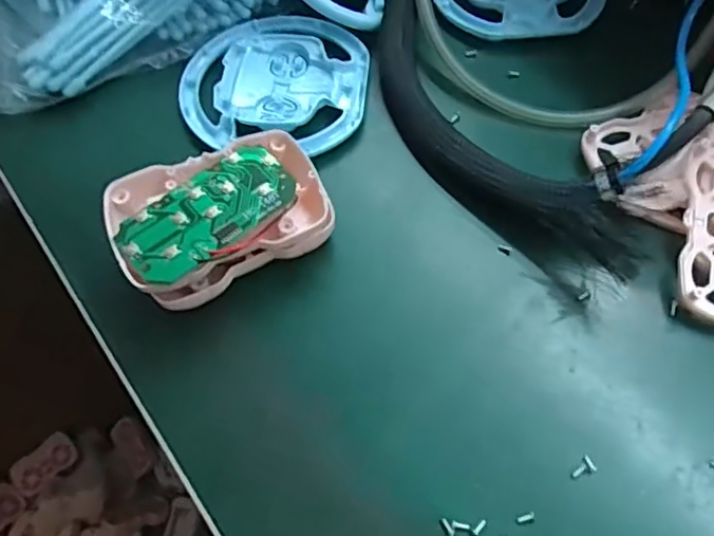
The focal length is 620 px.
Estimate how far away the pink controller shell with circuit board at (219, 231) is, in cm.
28.1
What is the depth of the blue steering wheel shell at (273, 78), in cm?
34.5
